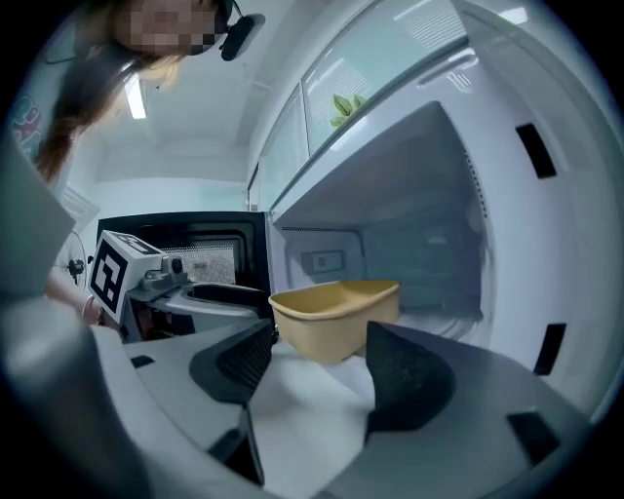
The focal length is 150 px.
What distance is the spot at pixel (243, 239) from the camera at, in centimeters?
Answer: 26.0 centimeters
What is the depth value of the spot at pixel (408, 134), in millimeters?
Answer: 72 millimeters
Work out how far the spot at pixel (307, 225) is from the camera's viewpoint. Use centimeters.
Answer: 29.9 centimeters
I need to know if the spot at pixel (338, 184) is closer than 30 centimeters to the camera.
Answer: yes
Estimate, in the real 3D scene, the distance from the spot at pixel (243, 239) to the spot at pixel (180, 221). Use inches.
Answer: 4.6 inches
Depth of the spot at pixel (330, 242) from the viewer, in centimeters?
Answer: 36.2 centimeters
